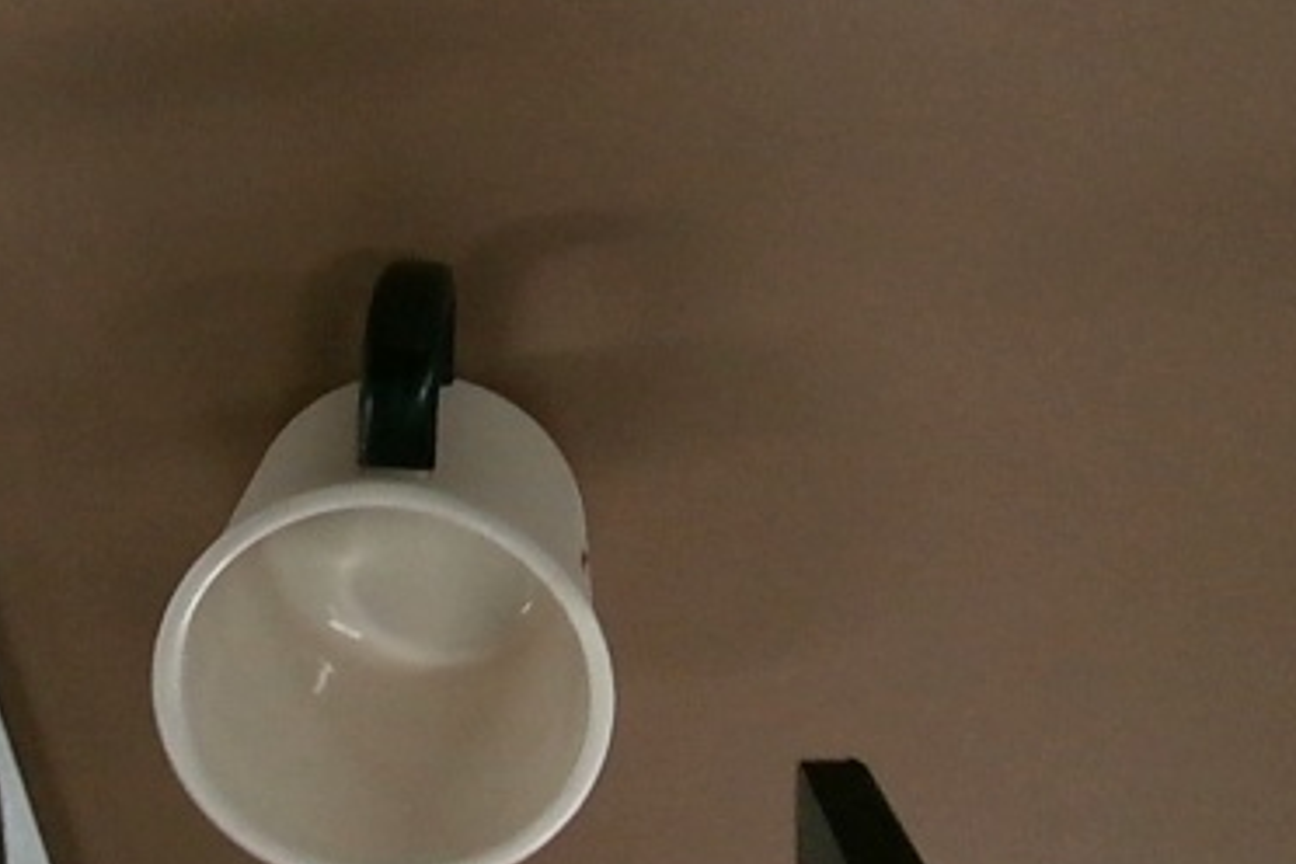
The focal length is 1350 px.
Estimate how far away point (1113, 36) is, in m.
0.318
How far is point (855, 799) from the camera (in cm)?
13.6
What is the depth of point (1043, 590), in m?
0.357
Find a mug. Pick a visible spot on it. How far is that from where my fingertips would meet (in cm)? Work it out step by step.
Where the fingertips would meet: pixel (403, 785), depth ≈ 16.4 cm
Mug: pixel (381, 663), depth ≈ 36.4 cm
Ahead = object depth - fingertip depth = 36.4 - 16.4 = 20.0 cm
Right of the fingertips ≈ -1.9 cm
Down from the fingertips ≈ 4.0 cm
Distance = √(ahead² + right² + down²) = √(20.0² + (-1.9)² + 4.0²) = 20.5 cm
